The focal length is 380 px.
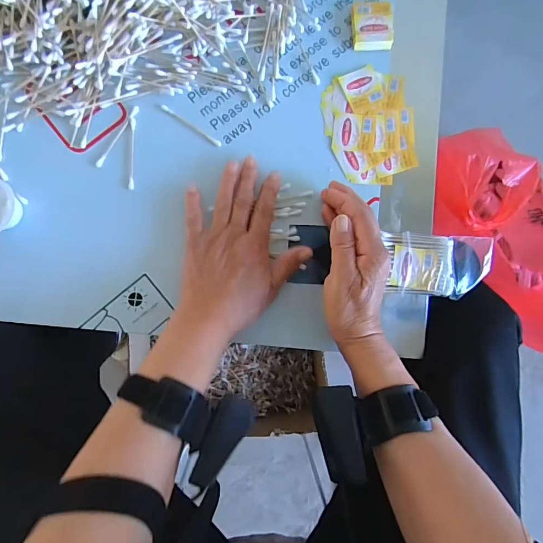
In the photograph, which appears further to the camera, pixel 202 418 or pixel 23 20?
pixel 23 20

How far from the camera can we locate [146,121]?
1.262 feet

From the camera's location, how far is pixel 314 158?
0.399 meters

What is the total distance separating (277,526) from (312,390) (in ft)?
0.996

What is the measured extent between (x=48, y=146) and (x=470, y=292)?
45.1cm

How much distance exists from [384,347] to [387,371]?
0.022 meters

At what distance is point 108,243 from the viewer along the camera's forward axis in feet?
1.243

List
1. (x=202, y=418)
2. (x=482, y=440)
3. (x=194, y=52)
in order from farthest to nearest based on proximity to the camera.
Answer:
(x=194, y=52) → (x=482, y=440) → (x=202, y=418)

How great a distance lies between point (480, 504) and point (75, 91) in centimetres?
48.9

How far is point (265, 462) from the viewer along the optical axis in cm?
83.2

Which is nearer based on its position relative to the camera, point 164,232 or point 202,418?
point 202,418

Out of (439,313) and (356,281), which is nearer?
(356,281)

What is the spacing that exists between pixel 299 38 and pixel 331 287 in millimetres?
267

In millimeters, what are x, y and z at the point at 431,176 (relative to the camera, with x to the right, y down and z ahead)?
(167, -100, 402)

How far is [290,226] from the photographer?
0.391 m

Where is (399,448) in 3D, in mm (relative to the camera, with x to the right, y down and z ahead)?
(95, 131, 293)

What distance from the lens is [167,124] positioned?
1.270 ft

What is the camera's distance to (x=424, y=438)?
11.51 inches

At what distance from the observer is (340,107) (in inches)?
15.62

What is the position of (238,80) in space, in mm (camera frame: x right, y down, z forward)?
(-34, -198, 391)

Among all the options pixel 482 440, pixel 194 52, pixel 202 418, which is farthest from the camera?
pixel 194 52

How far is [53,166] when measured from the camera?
376 millimetres

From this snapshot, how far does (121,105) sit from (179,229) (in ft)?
0.460
